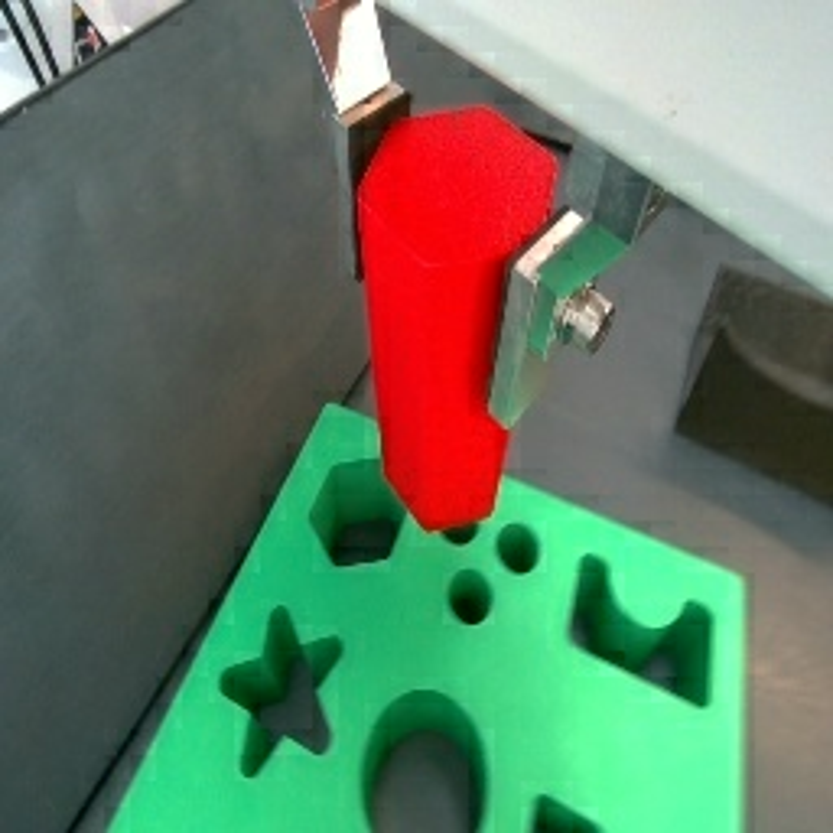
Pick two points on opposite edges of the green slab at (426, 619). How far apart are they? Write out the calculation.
Physical span ≈ 24.8 cm
Opposite edges: (216, 619), (743, 619)
Apparent span = 743 - 216 = 527 px
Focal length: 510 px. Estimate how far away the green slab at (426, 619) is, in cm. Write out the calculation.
Distance from the camera = focal length * physical span / apparent span = 510 * 24.8 / 527 = 24.0 cm
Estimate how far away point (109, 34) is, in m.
0.435
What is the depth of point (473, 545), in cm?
25.8
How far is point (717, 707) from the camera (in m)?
0.217
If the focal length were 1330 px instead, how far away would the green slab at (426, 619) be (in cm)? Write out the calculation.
Distance from the camera = focal length * physical span / apparent span = 1330 * 24.8 / 527 = 62.6 cm
